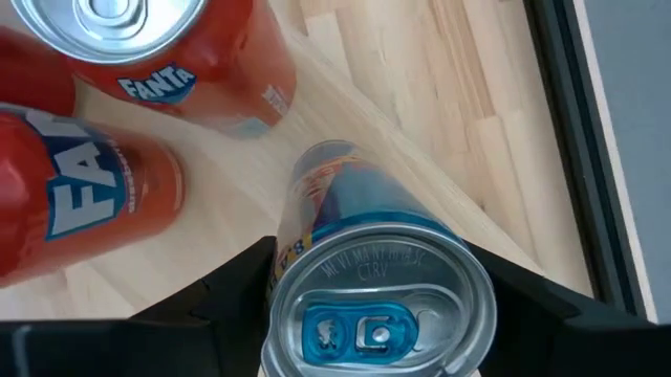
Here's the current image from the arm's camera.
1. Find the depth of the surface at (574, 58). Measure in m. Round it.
0.22 meters
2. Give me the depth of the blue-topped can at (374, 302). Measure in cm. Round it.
7 centimeters
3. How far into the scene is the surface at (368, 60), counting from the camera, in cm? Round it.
24 centimeters
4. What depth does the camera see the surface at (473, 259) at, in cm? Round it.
7 centimeters
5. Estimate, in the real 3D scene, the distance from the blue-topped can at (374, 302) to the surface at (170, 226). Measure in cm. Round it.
18 centimeters
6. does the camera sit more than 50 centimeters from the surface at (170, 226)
No
